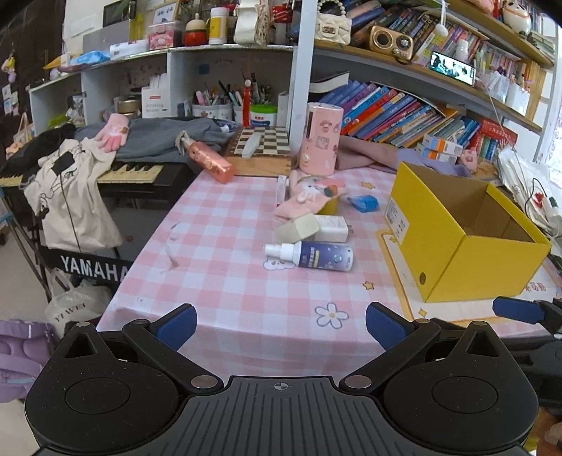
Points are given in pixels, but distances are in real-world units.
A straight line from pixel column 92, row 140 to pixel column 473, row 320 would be 0.90m long.
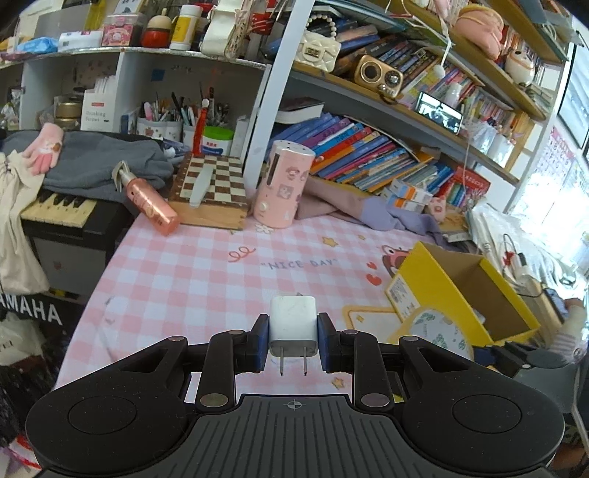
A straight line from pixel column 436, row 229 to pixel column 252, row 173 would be 0.55m long.
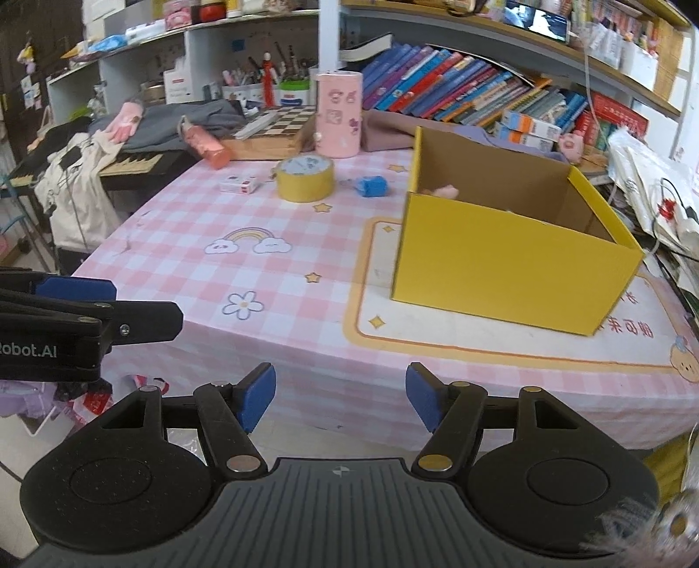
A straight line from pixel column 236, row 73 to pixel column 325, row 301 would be 0.83m long.
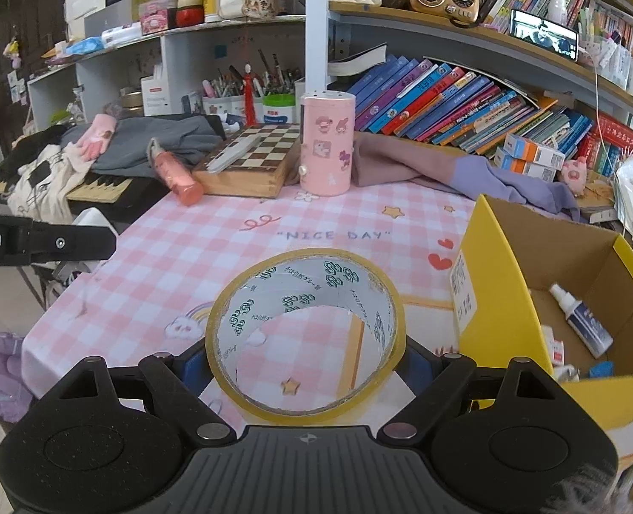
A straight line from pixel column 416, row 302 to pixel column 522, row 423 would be 0.28m long.
